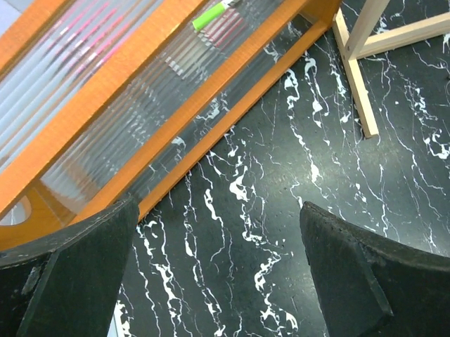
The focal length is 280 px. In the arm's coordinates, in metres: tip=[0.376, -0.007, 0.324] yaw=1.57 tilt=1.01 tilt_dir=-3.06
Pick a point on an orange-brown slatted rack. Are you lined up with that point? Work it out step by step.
Orange-brown slatted rack: pixel (211, 92)
Going straight down, the gripper lands at: (246, 206)
Error right in the image ≈ -0.029 m
Error up in the image ≈ 0.131 m
Image right, in the arm's axes = (cos(yaw), sin(yaw)) = (cos(1.57), sin(1.57)) = (0.001, 1.000)
Image up, in the arm's axes = (-sin(yaw), cos(yaw)) = (-1.000, 0.001)
Move = error right × image right + error up × image up = -0.029 × (0.001, 1.000) + 0.131 × (-1.000, 0.001) = (-0.131, -0.029) m
New position = tip + move = (0.376, -0.007) + (-0.131, -0.029) = (0.245, -0.036) m
Length of the move = √((-0.131)² + (-0.029)²) = 0.134 m
Lined up (within 0.02 m)? 0.134 ≥ 0.02, so no
